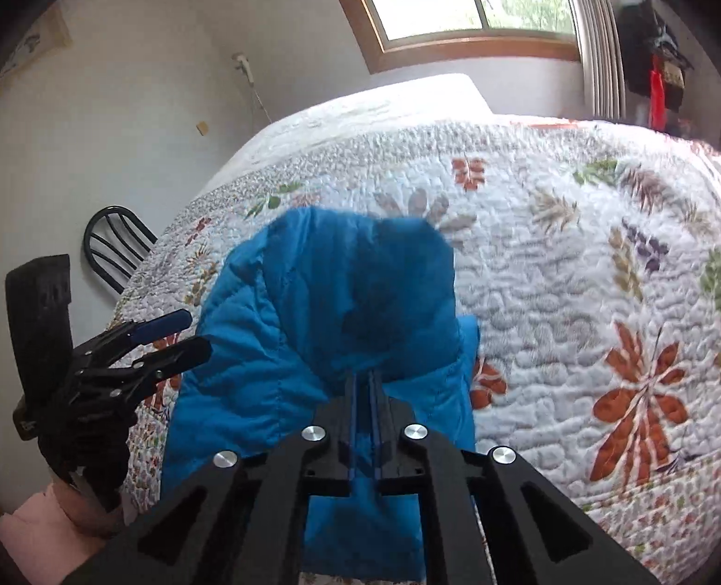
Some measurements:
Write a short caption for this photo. Grippers and blue fabric on a bed
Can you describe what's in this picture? Black gripper jaws point toward a piece of quilted blue fabric lying on a bed with a floral bedspread, with another black gripper at the left and a window in the background.
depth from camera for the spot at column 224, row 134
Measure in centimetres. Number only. 160.3
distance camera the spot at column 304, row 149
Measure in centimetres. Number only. 69.5
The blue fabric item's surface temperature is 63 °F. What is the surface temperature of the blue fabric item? The blue fabric item's surface temperature is 63 °F.
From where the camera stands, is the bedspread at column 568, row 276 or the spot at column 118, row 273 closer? bedspread at column 568, row 276
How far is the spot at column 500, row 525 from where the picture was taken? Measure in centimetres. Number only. 4.6
